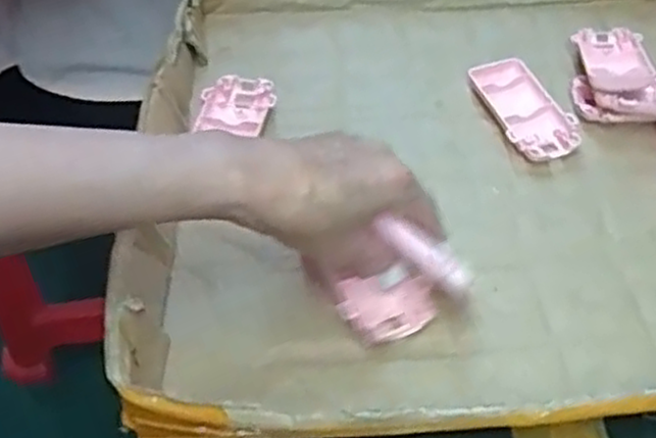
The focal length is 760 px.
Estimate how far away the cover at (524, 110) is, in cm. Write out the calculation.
Edges: (480, 65), (567, 156)
Real size ≈ 9.1 cm
Size in the image = √((567 − 480)² + (156 − 65)²) = 126 px
Distance from the camera = focal length × real size ÷ size in the image = 760 × 9.1 ÷ 126 = 54.9 cm
